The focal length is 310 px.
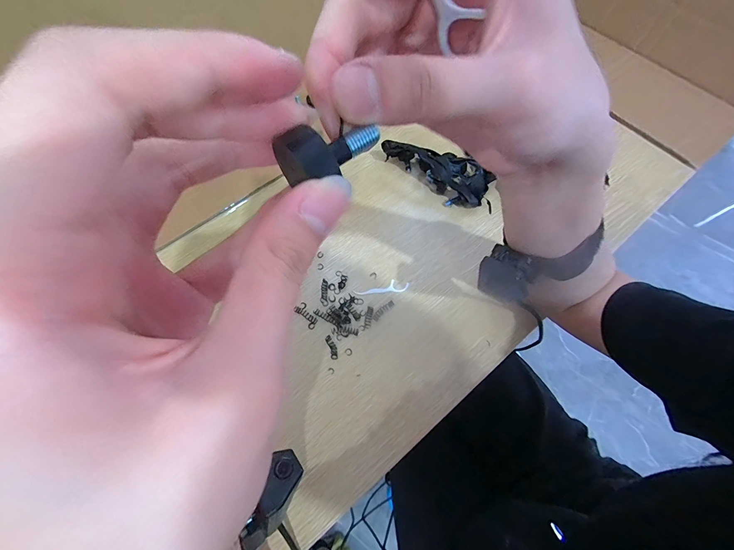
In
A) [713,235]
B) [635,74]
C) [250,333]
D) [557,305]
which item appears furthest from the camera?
[713,235]

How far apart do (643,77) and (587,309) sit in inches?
21.79

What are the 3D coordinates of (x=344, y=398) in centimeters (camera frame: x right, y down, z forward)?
(-2.5, 13.7, 34.5)

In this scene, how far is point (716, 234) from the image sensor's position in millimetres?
1348

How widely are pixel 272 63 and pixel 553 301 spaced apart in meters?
0.329

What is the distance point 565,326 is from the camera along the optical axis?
1.080 ft

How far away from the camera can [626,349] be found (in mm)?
278

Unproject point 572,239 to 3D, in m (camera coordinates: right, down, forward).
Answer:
(0.146, -0.025, 0.220)

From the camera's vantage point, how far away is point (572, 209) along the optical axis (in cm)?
18.9

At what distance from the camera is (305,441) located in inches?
12.88

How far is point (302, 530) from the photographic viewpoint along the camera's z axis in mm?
299

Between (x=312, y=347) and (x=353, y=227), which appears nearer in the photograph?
(x=312, y=347)

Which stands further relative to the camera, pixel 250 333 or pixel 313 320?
pixel 313 320

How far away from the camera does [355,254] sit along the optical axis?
0.418 meters

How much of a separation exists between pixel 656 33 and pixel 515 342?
671 mm

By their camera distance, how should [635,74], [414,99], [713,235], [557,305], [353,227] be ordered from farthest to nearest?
[713,235], [635,74], [353,227], [557,305], [414,99]

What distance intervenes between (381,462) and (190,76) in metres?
0.350

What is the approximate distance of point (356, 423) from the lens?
1.101 feet

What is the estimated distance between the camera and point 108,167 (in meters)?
0.056

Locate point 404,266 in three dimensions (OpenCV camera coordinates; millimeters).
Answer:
(49, -11, 409)

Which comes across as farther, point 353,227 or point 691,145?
point 691,145

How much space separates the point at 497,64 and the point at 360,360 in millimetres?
315

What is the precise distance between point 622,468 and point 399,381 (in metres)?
0.382
